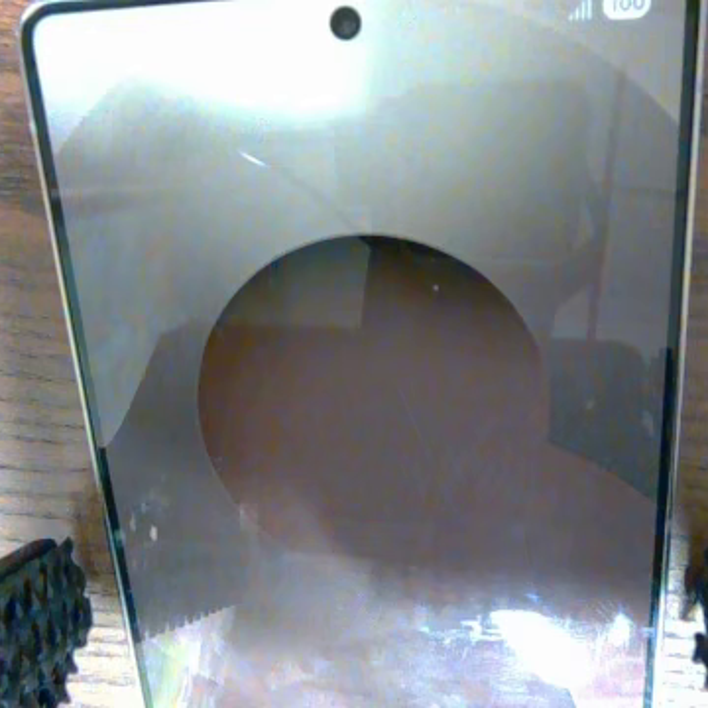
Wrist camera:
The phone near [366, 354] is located 0.034 m from the end effector's fingertips.
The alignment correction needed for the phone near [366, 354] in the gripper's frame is 0.004 m to the left and 0.033 m up.
